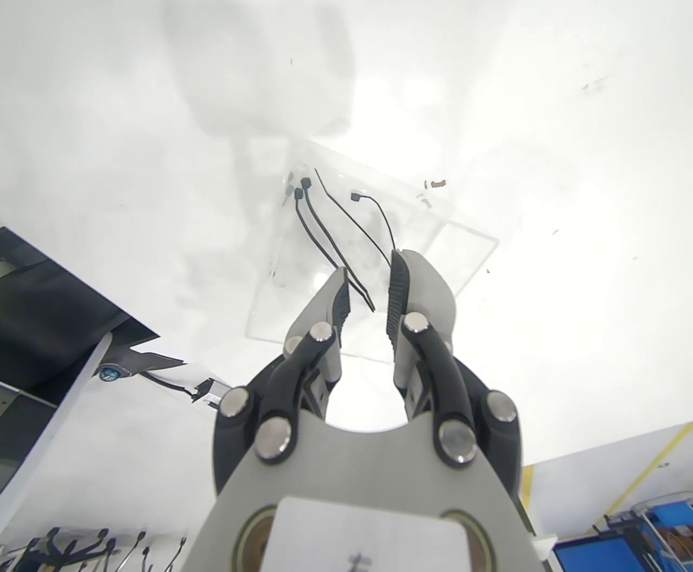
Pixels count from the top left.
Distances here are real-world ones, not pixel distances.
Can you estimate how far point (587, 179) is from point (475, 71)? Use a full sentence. distance from point (475, 71) to point (587, 179) is roughly 0.092 m
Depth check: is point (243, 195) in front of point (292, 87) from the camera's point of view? no
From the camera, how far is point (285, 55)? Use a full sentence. Seen from the camera, point (285, 55) lies at a depth of 0.097 m.
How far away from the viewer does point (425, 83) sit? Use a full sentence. Looking through the camera, point (425, 83) is about 0.107 m away.
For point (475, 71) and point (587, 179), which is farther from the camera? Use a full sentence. Between point (587, 179) and point (475, 71), the one that lies farther from the camera is point (587, 179).
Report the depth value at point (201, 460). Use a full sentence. The z-distance from the camera to point (201, 460) is 1.659 m.
